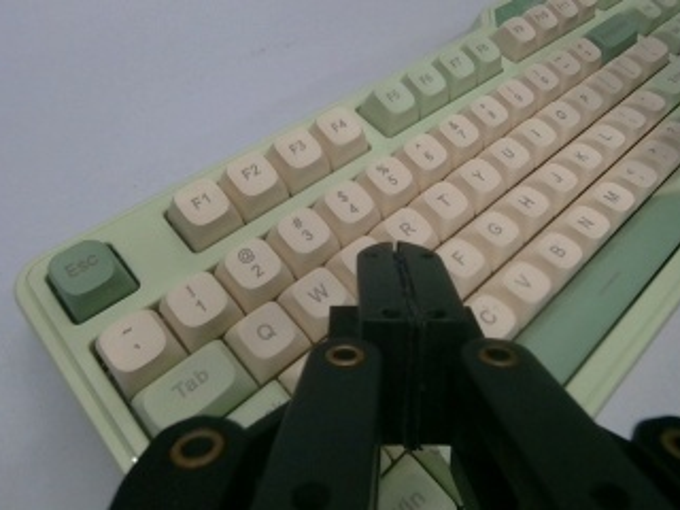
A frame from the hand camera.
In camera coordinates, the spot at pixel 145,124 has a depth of 22cm.
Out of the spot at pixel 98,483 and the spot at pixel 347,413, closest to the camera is the spot at pixel 347,413.
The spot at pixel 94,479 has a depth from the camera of 13cm.
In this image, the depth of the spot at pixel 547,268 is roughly 15cm.
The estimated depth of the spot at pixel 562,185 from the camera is 17cm.
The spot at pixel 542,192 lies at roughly 17cm from the camera.
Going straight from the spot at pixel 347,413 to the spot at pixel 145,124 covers 20cm.
